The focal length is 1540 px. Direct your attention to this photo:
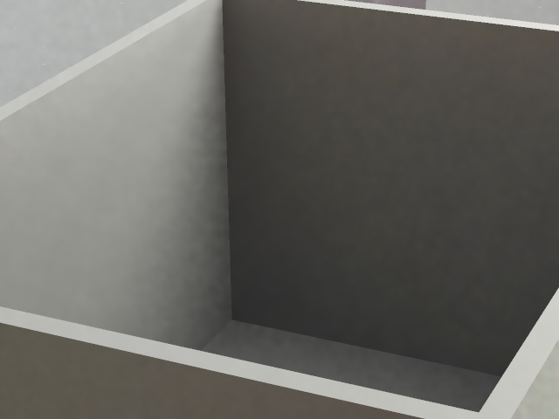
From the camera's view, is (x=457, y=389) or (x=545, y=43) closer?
(x=545, y=43)

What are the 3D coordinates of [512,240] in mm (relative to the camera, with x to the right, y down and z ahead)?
(133, 18, 878)

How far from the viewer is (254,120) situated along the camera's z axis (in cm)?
92.0

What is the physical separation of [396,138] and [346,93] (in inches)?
1.53

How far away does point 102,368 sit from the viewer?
0.519 metres

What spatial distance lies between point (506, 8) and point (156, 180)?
3.051 meters

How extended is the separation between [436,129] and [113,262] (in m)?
0.197

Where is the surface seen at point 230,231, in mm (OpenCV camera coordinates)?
(-31, 14, 959)

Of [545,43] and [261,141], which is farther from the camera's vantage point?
[261,141]

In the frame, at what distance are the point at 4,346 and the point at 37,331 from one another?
17 millimetres

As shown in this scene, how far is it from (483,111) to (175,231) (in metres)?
0.190

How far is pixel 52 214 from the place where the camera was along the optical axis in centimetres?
76.4

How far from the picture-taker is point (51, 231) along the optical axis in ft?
2.511

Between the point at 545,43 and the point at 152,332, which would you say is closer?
the point at 545,43

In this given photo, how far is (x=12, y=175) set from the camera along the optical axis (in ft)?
2.380

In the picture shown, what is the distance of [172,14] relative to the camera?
0.855 meters

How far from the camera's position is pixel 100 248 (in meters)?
0.814

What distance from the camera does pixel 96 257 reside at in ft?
2.662

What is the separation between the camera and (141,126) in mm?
834

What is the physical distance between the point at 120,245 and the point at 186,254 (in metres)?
0.083

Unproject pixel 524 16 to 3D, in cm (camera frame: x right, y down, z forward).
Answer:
(59.6, -47.1, 374.5)
